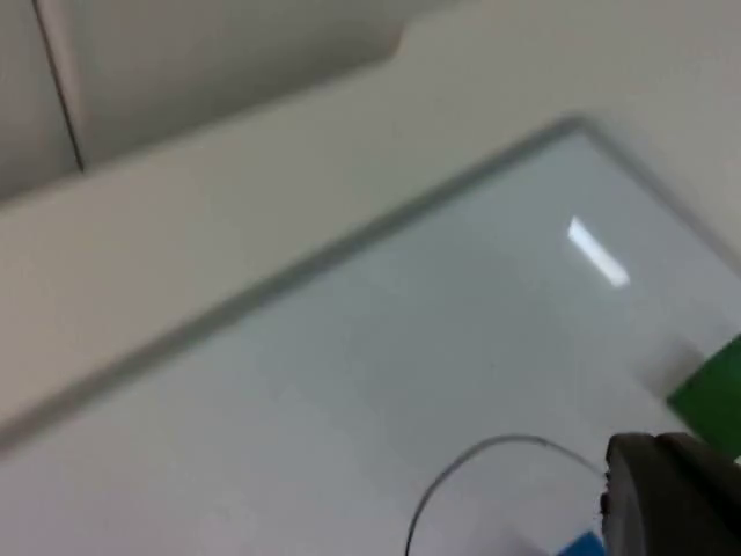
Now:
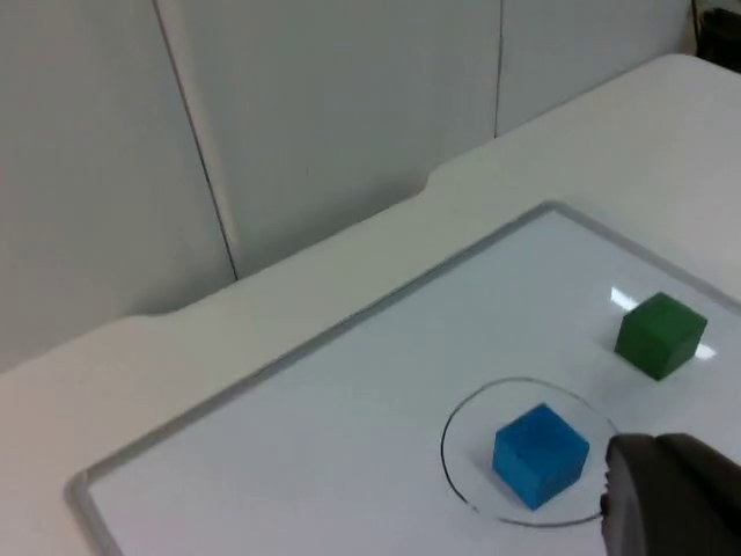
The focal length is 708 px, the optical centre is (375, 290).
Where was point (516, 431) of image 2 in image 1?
out of view
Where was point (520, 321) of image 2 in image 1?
[531, 321]
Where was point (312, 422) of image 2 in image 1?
[181, 480]
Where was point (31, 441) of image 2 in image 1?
out of view
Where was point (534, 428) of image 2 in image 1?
out of view
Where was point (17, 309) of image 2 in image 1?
out of view
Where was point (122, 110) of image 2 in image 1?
out of view
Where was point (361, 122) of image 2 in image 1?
out of view
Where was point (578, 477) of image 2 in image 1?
out of view
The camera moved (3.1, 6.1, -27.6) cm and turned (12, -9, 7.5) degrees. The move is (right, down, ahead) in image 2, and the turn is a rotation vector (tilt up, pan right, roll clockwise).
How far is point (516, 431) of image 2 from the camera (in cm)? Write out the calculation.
In image 1: out of view, so can't triangulate
Depth: about 52.7 cm
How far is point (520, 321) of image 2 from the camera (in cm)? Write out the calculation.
In image 1: (531, 321)
Lens distortion: small
Corrected for the turn = (531, 321) rotated by (-12, 9, -7.5) degrees = (673, 448)
Disparity in x = 673 - 520 = 153 px
Pixels from centre = 673 - 375 = 298 px
Depth = (focal length * move right - pixels from centre * move ahead) / disparity = (708 * 3.1 - 298 * (-27.6)) / 153 = (2194.8 - (-8224.8)) / 153 = 10419.6 / 153 = 68.1 cm
